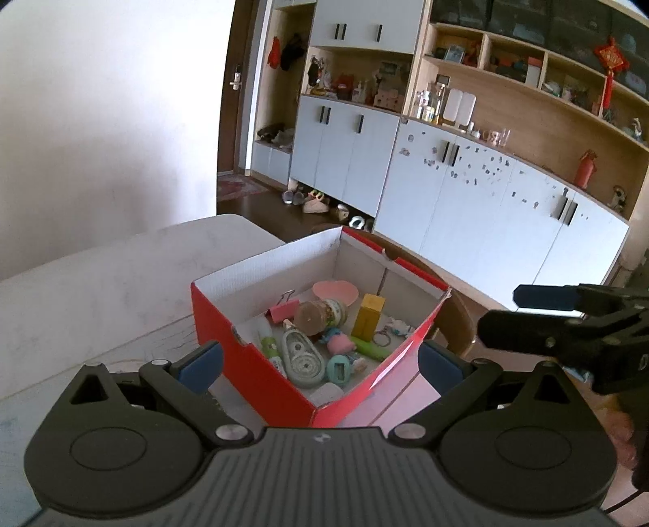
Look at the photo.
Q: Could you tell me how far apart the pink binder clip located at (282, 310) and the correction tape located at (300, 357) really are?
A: roughly 3.3 inches
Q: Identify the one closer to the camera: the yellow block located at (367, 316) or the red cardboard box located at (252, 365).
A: the red cardboard box
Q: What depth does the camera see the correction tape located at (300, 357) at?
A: roughly 14.8 inches
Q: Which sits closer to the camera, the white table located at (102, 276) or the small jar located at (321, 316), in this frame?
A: the small jar
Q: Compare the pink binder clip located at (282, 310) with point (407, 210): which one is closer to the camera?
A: the pink binder clip located at (282, 310)
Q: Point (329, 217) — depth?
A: roughly 98.8 inches
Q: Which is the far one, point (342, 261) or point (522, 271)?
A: point (522, 271)
